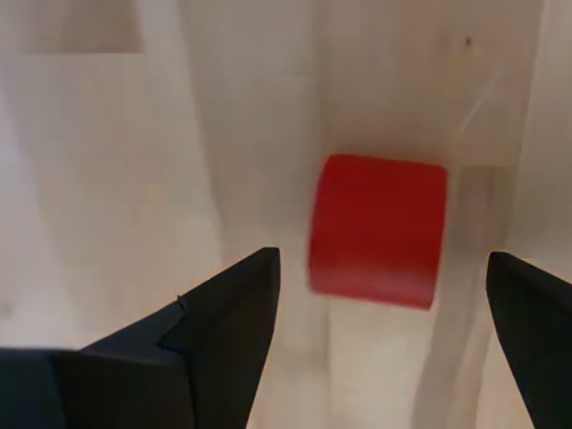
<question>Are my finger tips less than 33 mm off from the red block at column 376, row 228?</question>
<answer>yep</answer>
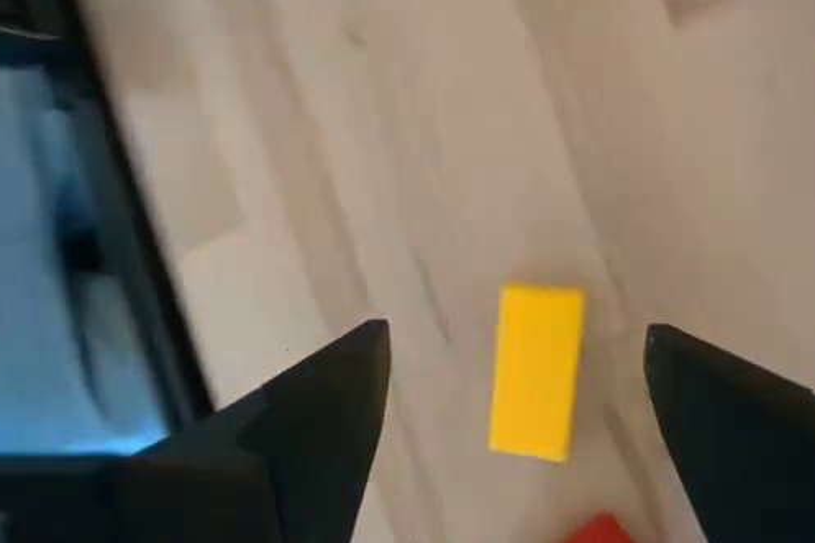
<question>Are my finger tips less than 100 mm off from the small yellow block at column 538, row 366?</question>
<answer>yep</answer>
